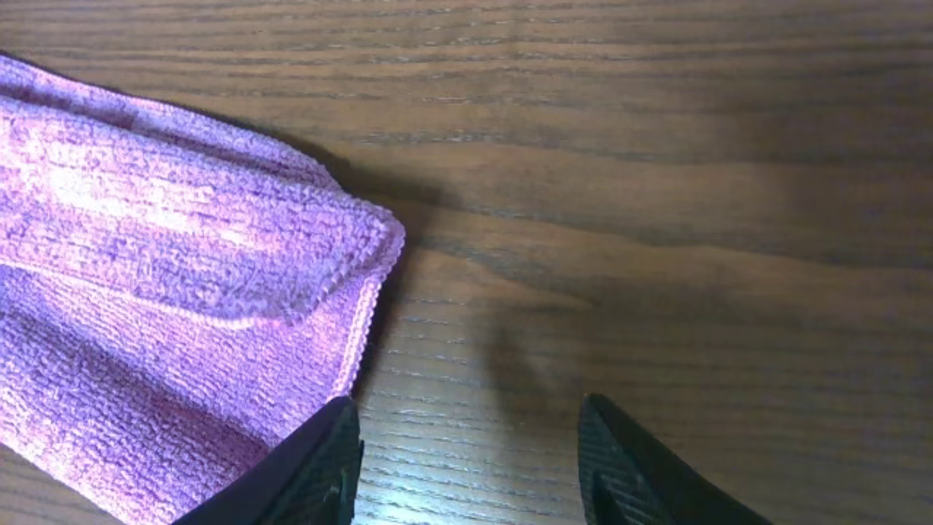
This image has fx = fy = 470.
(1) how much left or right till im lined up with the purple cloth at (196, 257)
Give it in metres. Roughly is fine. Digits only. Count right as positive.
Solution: -0.09
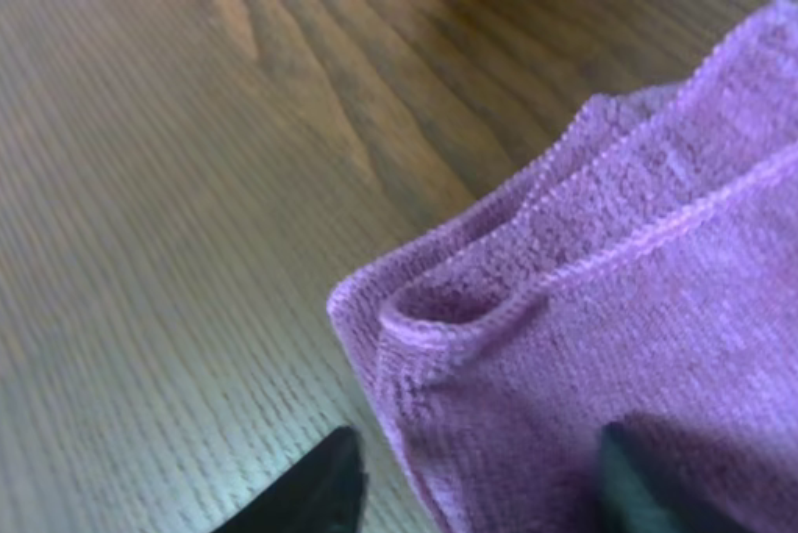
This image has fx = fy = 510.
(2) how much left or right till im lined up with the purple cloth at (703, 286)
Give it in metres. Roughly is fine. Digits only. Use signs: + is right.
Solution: 0.05
